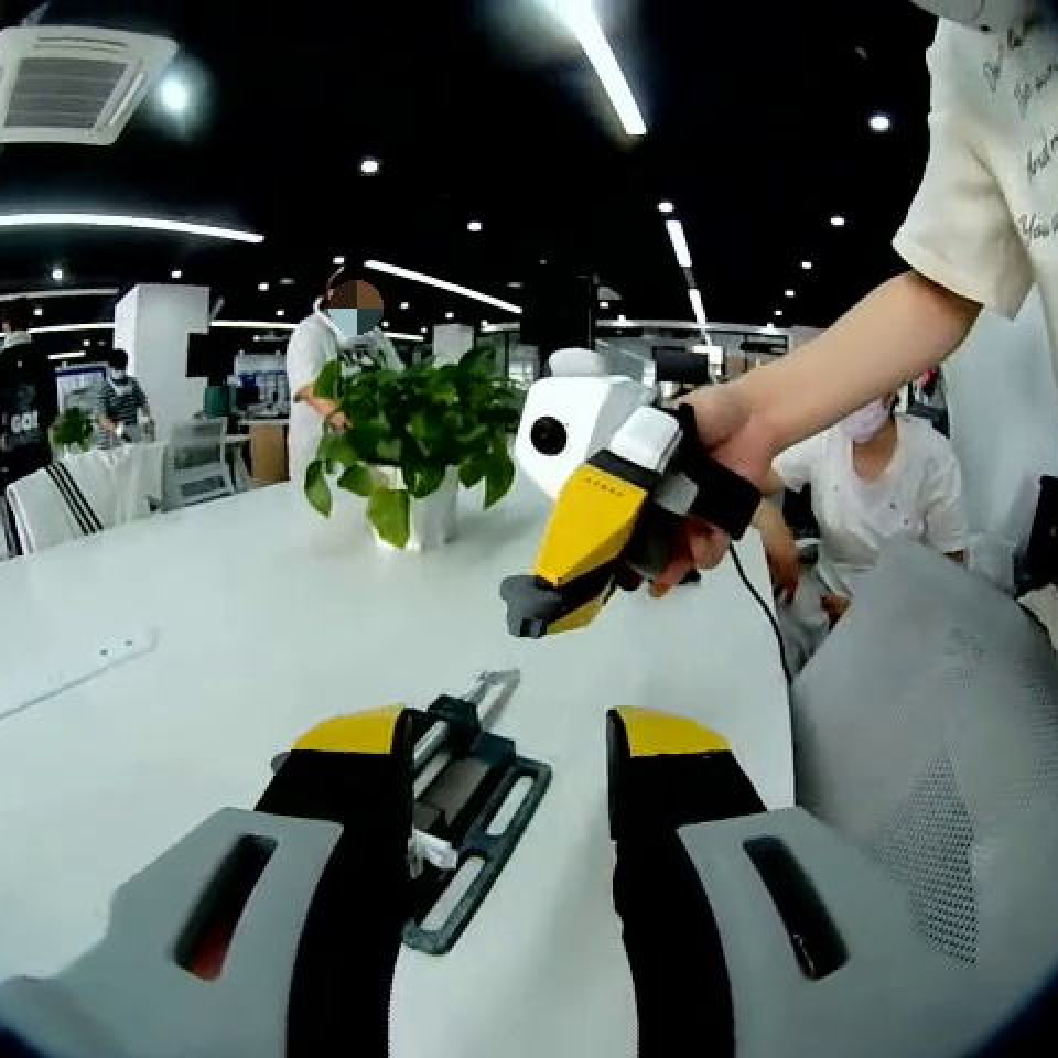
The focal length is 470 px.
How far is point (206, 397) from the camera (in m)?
3.010
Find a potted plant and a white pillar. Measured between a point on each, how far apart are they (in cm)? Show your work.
Potted plant: at (428, 428), depth: about 63.8 cm
White pillar: at (155, 318), depth: about 351.5 cm
Difference across the image: about 395.4 cm
Depth difference = 351.5 - 63.8 = 287.7 cm
Total distance = sqrt(difference across the image^2 + depth difference^2) = sqrt(395.4^2 + 287.7^2) = 489.0 cm
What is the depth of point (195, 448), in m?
2.451
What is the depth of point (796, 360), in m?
0.256
